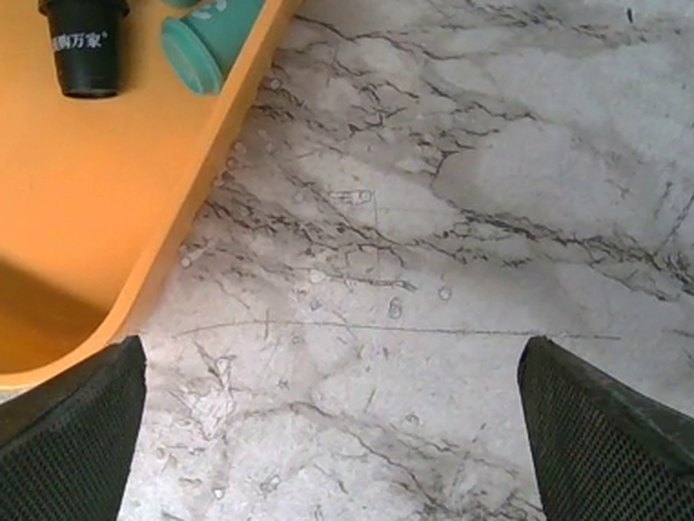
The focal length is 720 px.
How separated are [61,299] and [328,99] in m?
0.14

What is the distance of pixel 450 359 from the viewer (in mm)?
301

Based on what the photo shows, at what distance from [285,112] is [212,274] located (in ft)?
0.26

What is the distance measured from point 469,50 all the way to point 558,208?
80 millimetres

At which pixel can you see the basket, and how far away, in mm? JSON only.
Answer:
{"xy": [130, 199], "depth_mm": 309}

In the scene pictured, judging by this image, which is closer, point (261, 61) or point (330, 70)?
point (261, 61)

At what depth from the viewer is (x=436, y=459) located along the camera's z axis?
0.30 m

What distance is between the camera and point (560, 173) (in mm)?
309

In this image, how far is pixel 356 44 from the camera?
12.53 inches

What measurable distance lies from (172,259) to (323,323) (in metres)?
0.07

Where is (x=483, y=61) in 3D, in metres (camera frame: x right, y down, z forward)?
(0.060, -0.087, 0.316)

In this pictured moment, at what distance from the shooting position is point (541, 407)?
131 millimetres

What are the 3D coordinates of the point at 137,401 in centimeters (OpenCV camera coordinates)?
(-4.3, 2.9, 14.5)

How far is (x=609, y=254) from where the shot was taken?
0.997 ft

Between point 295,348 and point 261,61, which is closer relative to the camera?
point 261,61

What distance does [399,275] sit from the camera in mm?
306

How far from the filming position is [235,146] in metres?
0.31

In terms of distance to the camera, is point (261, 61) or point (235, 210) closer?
point (261, 61)
